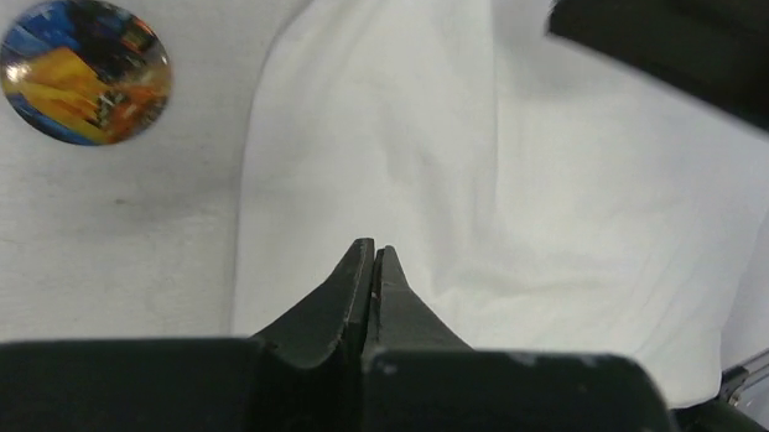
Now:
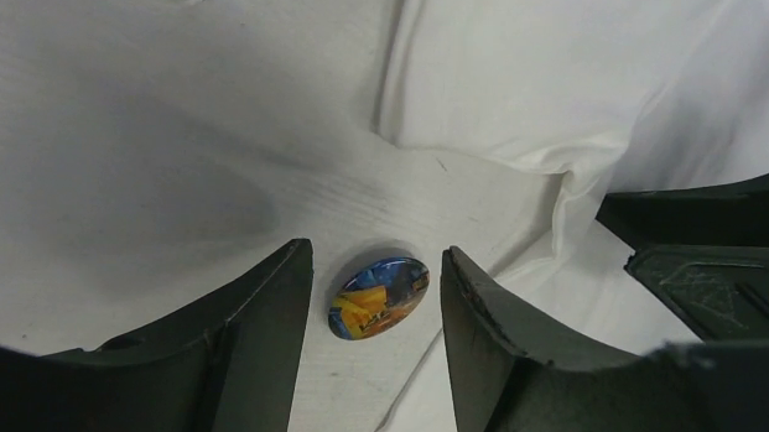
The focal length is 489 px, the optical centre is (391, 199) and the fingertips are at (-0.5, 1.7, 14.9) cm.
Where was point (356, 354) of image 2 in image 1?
[134, 170]
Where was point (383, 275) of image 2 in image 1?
[49, 31]
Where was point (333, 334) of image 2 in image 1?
[50, 137]
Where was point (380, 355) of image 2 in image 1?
[180, 168]
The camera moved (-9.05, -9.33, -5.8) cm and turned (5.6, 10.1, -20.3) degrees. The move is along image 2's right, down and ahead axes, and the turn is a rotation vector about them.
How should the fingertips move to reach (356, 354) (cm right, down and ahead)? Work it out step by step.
Same point in image 1: (134, 170)
Lens distortion: small
Without the rotation = (134, 170) rotated by (-5.6, -10.1, 20.3) degrees = (38, 104)
Disparity in x = 38 - 356 = -318 px
Pixels from centre = 38 - 391 = -353 px
Depth = (focal length * move right - pixels from centre * move ahead) / disparity = (489 * (-9.05) - (-353) * (-5.8)) / (-318) = (-4425.45 - 2047.4) / (-318) = -6472.85 / (-318) = 20.4 cm
Right of the camera = (x - centre x) * depth / focal length = (356 - 391) * 20.4 / 489 = -1.5 cm
Down from the camera = (y - centre y) * depth / focal length = (354 - 199) * 20.4 / 489 = 6.5 cm
From the fingertips = (right, down, depth) - fingertips = (-1.5, 6.5, 20.4) - (-0.5, 1.7, 14.9) = (-1.0, 4.8, 5.5) cm
Is that point where the fingertips would close? no
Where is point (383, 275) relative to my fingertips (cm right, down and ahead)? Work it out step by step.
Same point in image 1: (49, 31)
Lens distortion: small
Without the rotation = (49, 31) rotated by (-5.6, -10.1, 20.3) degrees = (7, -70)
Disparity in x = 7 - 383 = -376 px
Pixels from centre = 7 - 391 = -384 px
Depth = (focal length * move right - pixels from centre * move ahead) / disparity = (489 * (-9.05) - (-384) * (-5.8)) / (-376) = (-4425.45 - 2227.2) / (-376) = -6652.65 / (-376) = 17.7 cm
Right of the camera = (x - centre x) * depth / focal length = (383 - 391) * 17.7 / 489 = -0.3 cm
Down from the camera = (y - centre y) * depth / focal length = (275 - 199) * 17.7 / 489 = 2.8 cm
From the fingertips = (right, down, depth) - fingertips = (-0.3, 2.8, 17.7) - (-0.5, 1.7, 14.9) = (0.2, 1.1, 2.8) cm
Is that point where the fingertips would close? no
